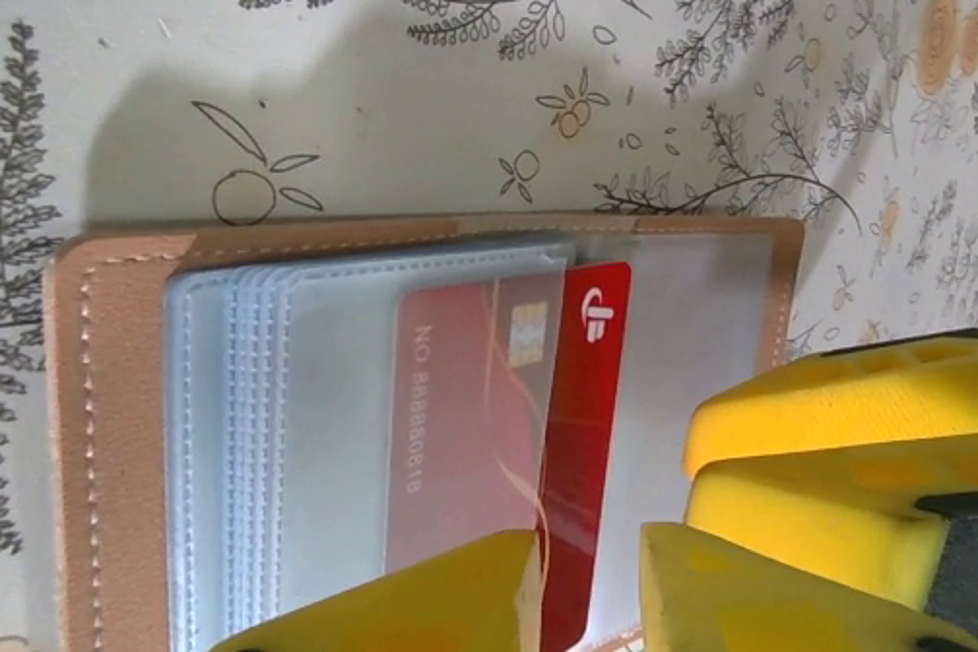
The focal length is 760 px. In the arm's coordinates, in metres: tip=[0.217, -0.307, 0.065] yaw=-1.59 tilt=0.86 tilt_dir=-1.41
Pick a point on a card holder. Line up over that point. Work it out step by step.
Card holder: at (86, 462)
Spot straight below the gripper: (406, 459)
Offset right in the image: about -0.039 m
Offset up in the image: about 0.014 m
Image right, in the arm's axes = (cos(yaw), sin(yaw)) = (cos(-1.59), sin(-1.59)) = (-0.019, -1.000)
Image up, in the arm's axes = (-sin(yaw), cos(yaw)) = (1.000, -0.019)
Move = offset right * image right + offset up * image up = -0.039 * (-0.019, -1.000) + 0.014 * (1.000, -0.019) = (0.015, 0.039) m
Goal = tip + move = (0.217, -0.307) + (0.015, 0.039) = (0.232, -0.268) m
Distance to move = sqrt(0.015^2 + 0.039^2) = 0.042 m
Lined up before the move (within 0.02 m)? 0.042 >= 0.02, so no
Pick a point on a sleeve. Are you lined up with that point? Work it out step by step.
Sleeve: at (321, 423)
Spot straight below the gripper: (406, 459)
Offset right in the image: about -0.012 m
Offset up in the image: about 0.012 m
Image right, in the arm's axes = (cos(yaw), sin(yaw)) = (cos(-1.59), sin(-1.59)) = (-0.019, -1.000)
Image up, in the arm's axes = (-sin(yaw), cos(yaw)) = (1.000, -0.019)
Move = offset right * image right + offset up * image up = -0.012 * (-0.019, -1.000) + 0.012 * (1.000, -0.019) = (0.012, 0.012) m
Goal = tip + move = (0.217, -0.307) + (0.012, 0.012) = (0.229, -0.295) m
Distance to move = sqrt(0.012^2 + 0.012^2) = 0.017 m
Lined up (within 0.02 m)? 0.017 < 0.02, so yes
